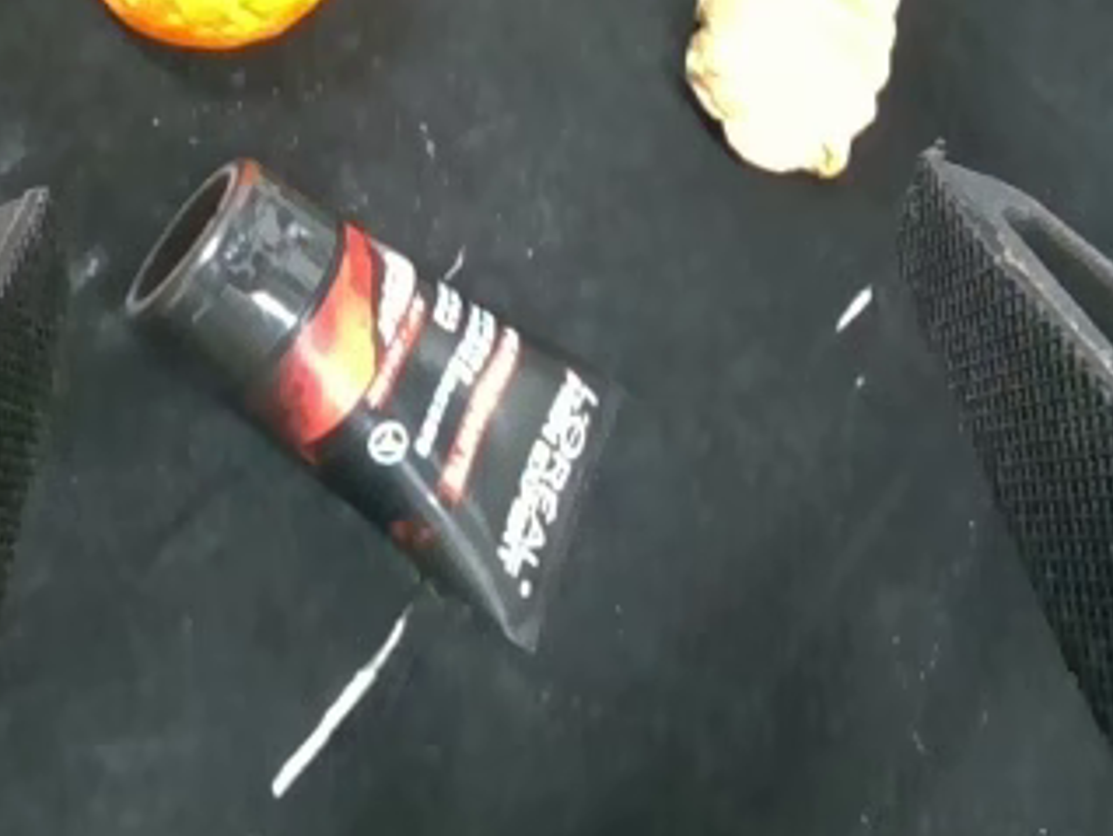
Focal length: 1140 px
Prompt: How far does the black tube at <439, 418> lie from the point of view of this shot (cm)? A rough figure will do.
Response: 26 centimetres from the camera.

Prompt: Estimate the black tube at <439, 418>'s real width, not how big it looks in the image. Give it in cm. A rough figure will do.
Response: 5 centimetres wide.

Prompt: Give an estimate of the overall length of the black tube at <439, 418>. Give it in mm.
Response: It's about 127 millimetres long.

